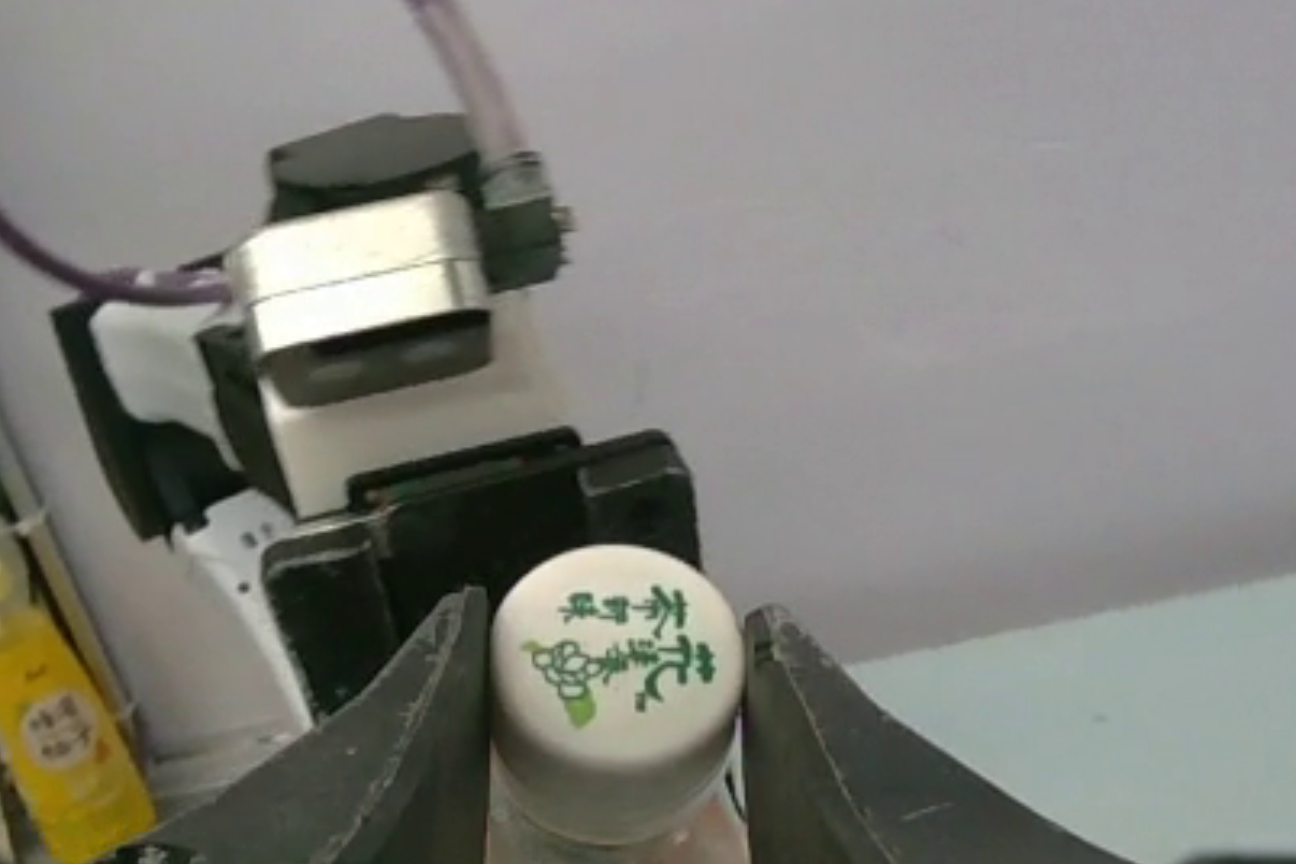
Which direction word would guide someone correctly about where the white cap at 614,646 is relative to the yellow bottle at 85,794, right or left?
right
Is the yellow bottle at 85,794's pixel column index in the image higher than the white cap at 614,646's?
no
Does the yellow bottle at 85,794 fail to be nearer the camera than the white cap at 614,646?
yes
